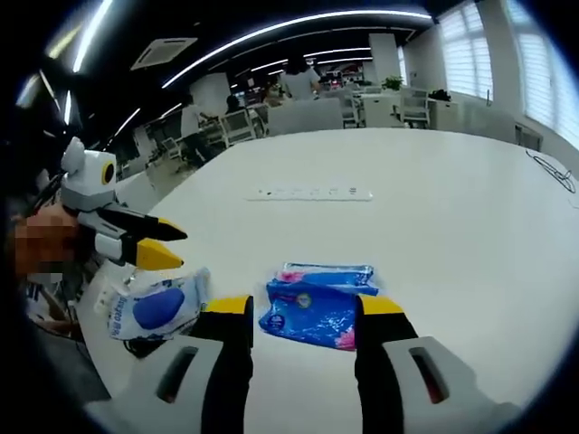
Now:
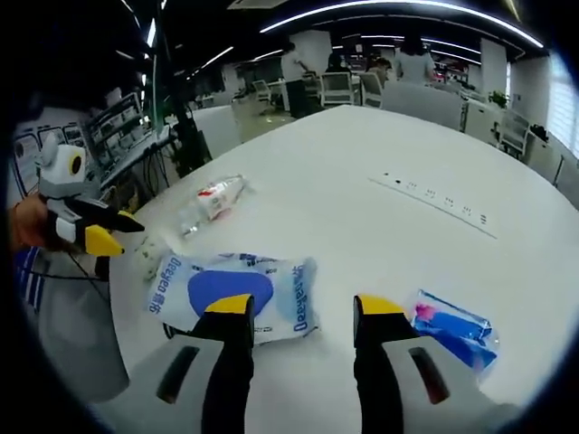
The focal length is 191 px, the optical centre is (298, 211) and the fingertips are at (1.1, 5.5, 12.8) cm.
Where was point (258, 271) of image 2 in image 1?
[174, 287]
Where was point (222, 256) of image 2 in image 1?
[152, 286]
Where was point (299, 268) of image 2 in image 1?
[197, 277]
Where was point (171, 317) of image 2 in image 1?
[127, 335]
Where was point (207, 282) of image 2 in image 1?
[145, 306]
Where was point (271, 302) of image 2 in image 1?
[183, 305]
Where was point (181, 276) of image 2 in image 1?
[128, 307]
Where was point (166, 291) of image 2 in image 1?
[120, 320]
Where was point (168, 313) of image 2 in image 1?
[125, 332]
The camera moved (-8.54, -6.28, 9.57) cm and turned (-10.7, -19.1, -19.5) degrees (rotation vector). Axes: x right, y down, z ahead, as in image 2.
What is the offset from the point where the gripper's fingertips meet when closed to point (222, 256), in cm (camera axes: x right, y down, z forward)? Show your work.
In image 1: (152, 286)
Lens distortion: too large to triangulate
Depth by eye: about 25.1 cm
Right of the camera: about -10.9 cm
Down from the camera: about 6.3 cm
From the fingertips = (right, down, depth) - fingertips = (-10.9, 6.3, 25.1) - (1.1, 5.5, 12.8) = (-12.0, 0.8, 12.3) cm
Between the fingers? no
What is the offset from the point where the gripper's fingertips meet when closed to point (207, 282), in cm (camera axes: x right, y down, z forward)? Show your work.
In image 1: (145, 306)
Lens distortion: noticeable, but triangulation still works here
Without the rotation = (145, 306) rotated by (10.7, 19.1, 19.5) degrees = (222, 219)
Shift in y = 219 - 282 = -63 px
Pixels from centre = 219 - 211 = 8 px
Depth = (focal length * move down - pixels from centre * move ahead) / shift = (191 * (-6.28) - 8 * 9.57) / (-63) = (-1199.48 - 76.56) / (-63) = -1276.04 / (-63) = 20.3 cm
Right of the camera: about -11.2 cm
Down from the camera: about 8.7 cm
From the fingertips = (right, down, depth) - fingertips = (-11.2, 8.7, 20.3) - (1.1, 5.5, 12.8) = (-12.3, 3.2, 7.5) cm
Between the fingers? no
